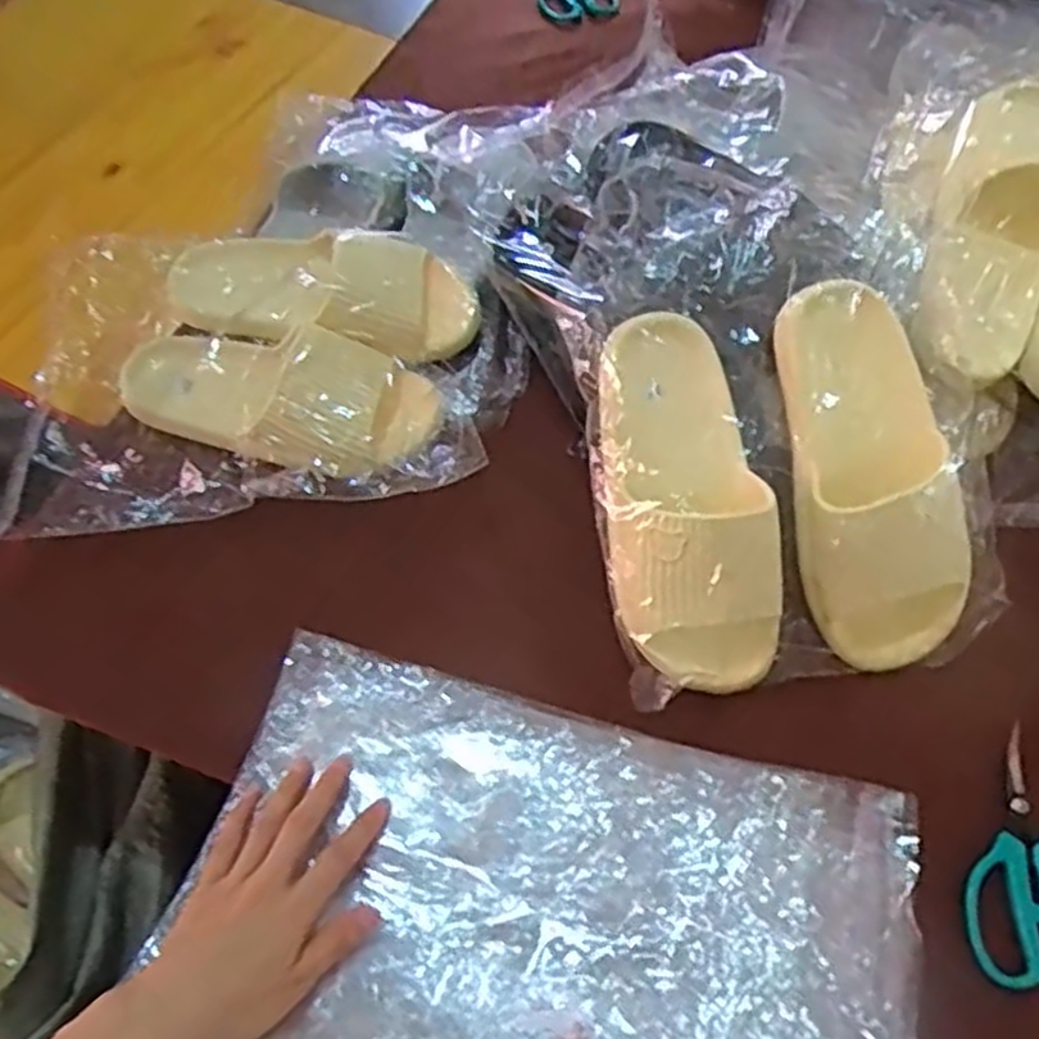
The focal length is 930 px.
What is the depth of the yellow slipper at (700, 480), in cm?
58.6
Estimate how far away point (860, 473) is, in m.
0.573
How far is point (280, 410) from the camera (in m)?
0.654
